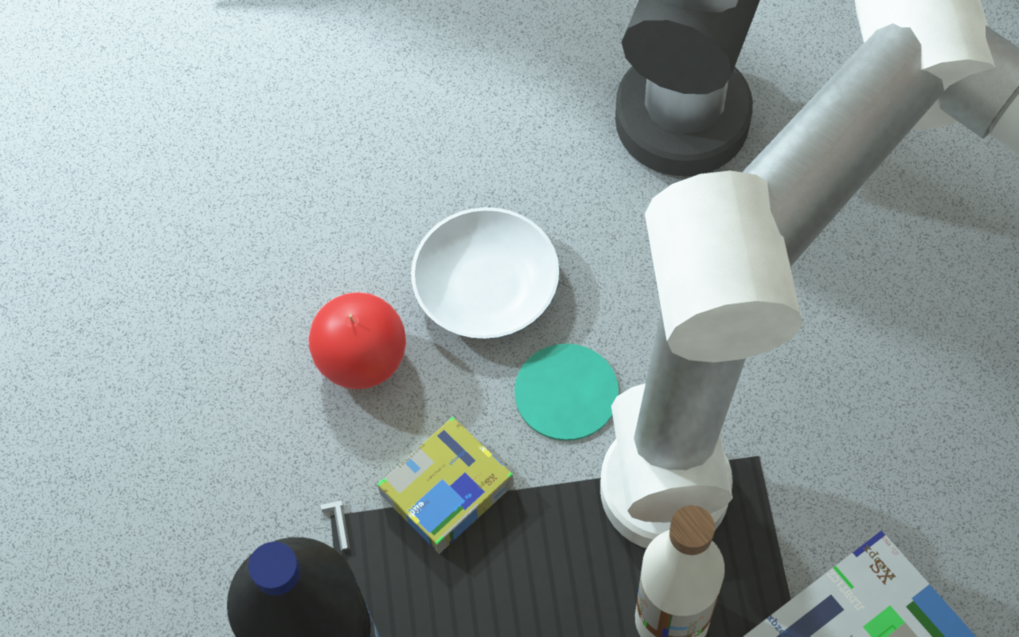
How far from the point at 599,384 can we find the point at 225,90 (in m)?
0.47

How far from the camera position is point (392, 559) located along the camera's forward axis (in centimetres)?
129.5

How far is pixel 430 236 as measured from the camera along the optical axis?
140.0 centimetres

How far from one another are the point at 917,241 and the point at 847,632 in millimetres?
378

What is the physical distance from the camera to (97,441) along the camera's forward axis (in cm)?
135.2

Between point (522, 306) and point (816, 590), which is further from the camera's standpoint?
point (522, 306)

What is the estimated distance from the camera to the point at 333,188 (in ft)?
4.78

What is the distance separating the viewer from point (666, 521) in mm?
1244

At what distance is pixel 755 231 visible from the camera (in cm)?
92.9

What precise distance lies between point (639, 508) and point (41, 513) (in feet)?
1.68

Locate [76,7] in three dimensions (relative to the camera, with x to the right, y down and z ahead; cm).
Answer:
(-43.3, -31.1, 156.1)

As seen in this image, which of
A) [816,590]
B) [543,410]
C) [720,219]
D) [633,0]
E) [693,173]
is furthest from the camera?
[633,0]

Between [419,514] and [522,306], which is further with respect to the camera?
[522,306]

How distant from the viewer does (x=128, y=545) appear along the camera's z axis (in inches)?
51.53

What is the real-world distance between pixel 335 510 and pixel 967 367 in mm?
559

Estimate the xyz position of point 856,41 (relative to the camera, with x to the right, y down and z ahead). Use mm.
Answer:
(337, -268, 1512)

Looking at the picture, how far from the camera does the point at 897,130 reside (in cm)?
101.2
